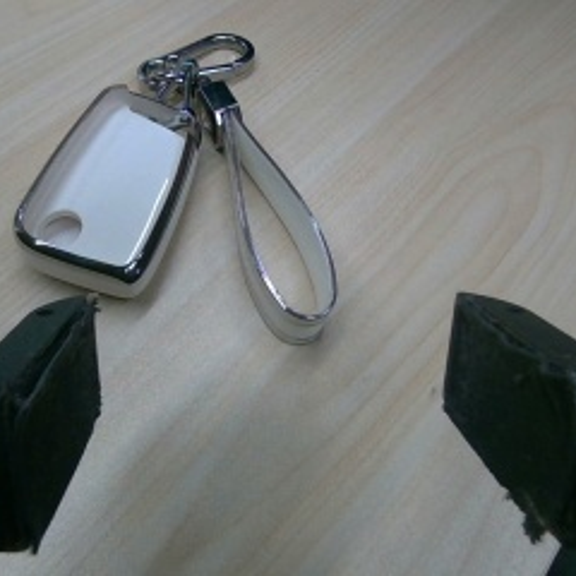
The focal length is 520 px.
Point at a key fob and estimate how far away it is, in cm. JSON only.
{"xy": [99, 210], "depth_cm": 14.7}
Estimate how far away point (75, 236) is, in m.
0.143
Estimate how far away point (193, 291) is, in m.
0.149
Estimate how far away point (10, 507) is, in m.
0.066
